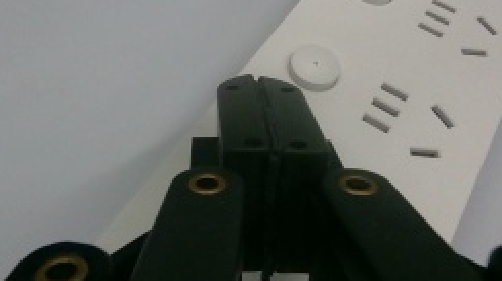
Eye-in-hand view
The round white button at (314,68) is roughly 14 mm across.
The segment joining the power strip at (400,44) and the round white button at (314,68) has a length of 31 mm.
